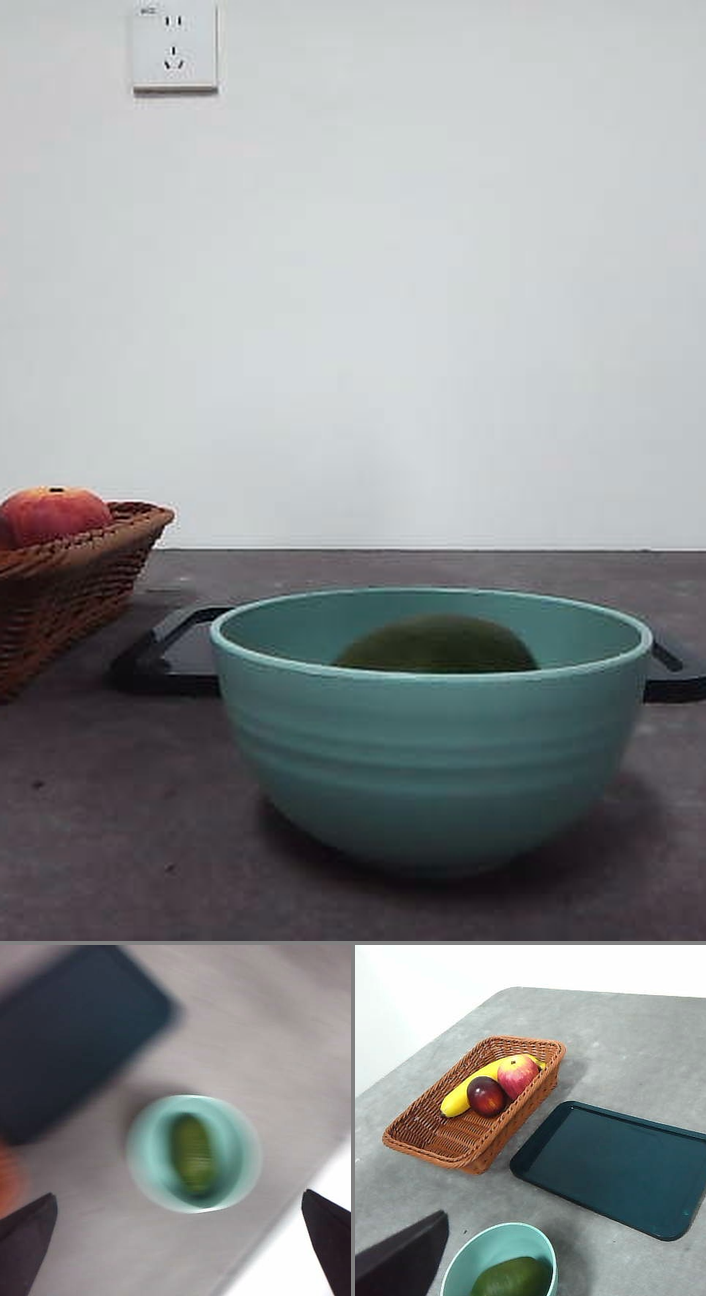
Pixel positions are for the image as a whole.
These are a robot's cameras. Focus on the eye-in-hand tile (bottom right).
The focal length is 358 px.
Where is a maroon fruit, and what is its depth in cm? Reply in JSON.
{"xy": [485, 1095], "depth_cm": 57.3}
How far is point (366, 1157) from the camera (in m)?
0.63
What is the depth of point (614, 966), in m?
0.81
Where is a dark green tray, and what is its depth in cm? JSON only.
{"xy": [617, 1169], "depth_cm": 48.7}
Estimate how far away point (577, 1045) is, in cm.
73.4
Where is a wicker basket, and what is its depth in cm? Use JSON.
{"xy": [423, 1136], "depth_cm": 60.1}
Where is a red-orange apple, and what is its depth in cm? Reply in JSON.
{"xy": [517, 1075], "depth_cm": 57.1}
